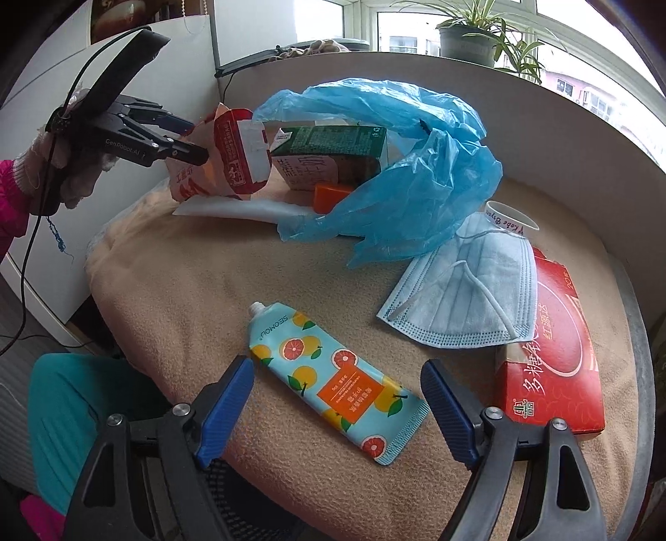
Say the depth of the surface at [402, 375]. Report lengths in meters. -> 0.13 meters
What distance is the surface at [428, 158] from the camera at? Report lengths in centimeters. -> 12 centimeters
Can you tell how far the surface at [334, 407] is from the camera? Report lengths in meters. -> 0.11 meters
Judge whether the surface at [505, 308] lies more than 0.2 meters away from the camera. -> no
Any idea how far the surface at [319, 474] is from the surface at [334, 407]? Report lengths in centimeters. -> 4 centimeters
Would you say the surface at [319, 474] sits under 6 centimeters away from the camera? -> no
